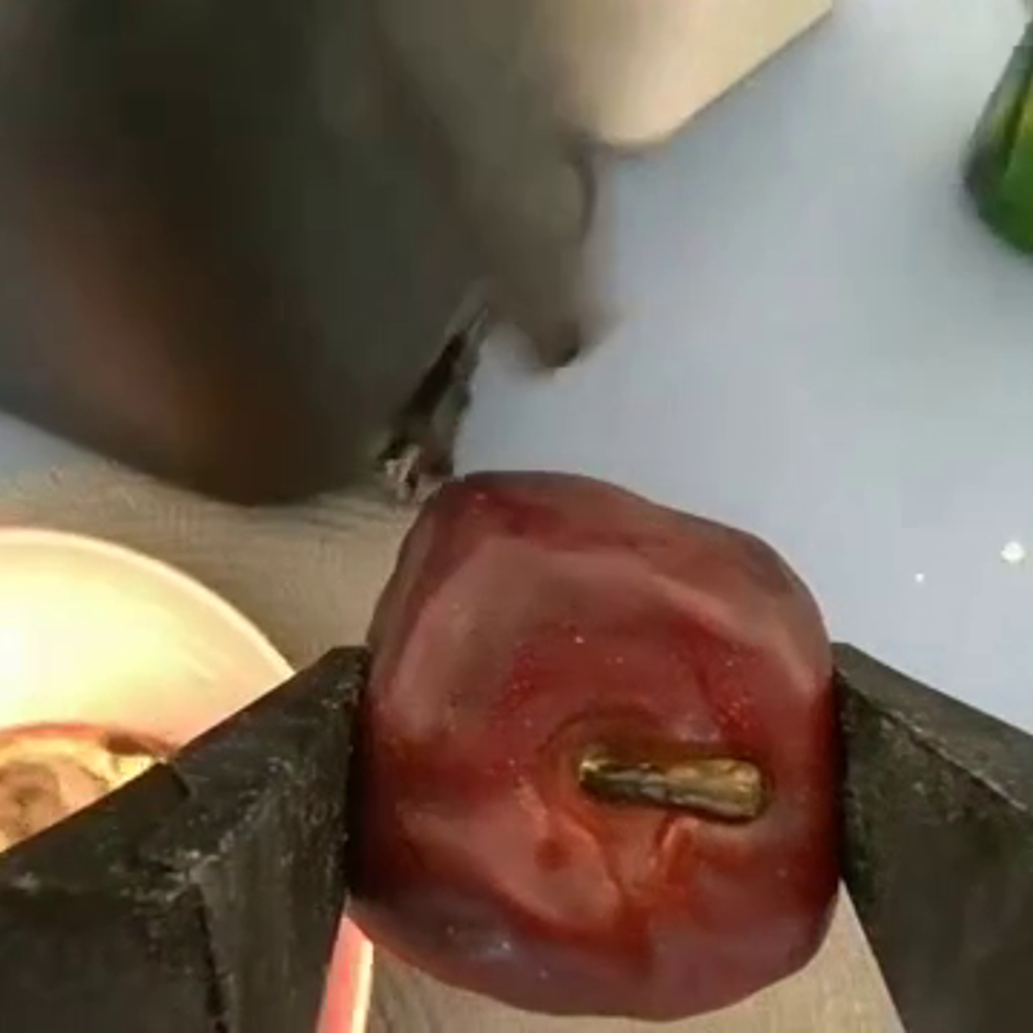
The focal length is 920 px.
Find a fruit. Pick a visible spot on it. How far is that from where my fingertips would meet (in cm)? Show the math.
Where the fingertips would meet: at (581, 676), depth ≈ 10.9 cm
Fruit: at (592, 873), depth ≈ 8.8 cm
Forward = object depth - fingertip depth = 8.8 - 10.9 = -2.1 cm
Right of the fingertips ≈ -0.1 cm
Down from the fingertips ≈ 1.5 cm
Total distance = sqrt(forward^2 + right^2 + down^2) = sqrt((-2.1)^2 + (-0.1)^2 + 1.5^2) = 2.6 cm
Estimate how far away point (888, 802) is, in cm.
8.3
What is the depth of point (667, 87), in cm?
28.2
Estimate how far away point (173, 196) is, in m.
0.14
